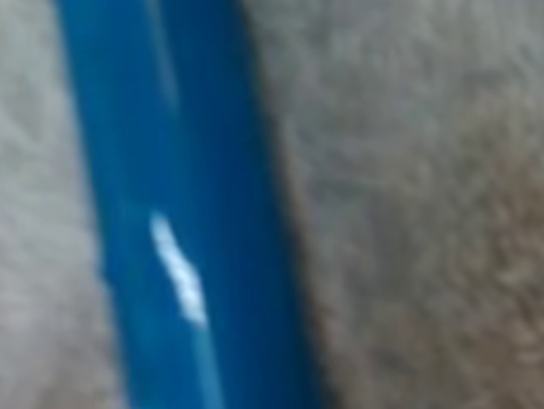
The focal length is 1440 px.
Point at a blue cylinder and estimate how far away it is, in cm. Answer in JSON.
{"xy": [225, 386], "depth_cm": 12.8}
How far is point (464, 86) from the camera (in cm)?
13.8
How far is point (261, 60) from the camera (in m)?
0.145
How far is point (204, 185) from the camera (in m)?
0.132
